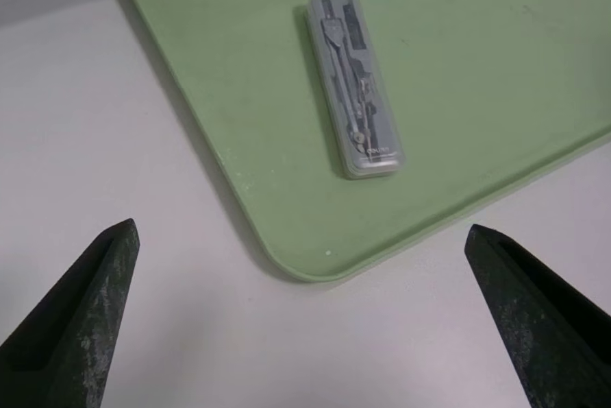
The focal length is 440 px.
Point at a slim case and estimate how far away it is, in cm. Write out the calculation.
Location: (355, 93)
Edge pixels: (325, 93), (381, 78)
Size in the image = √((381 - 325)² + (93 - 78)²) = 58 px
Physical size ≈ 3.7 cm
Depth = focal length · physical size / size in the image = 440 · 3.7 / 58 = 28.1 cm
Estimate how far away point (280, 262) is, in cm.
23.9
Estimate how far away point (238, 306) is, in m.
0.240
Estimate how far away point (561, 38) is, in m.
0.322
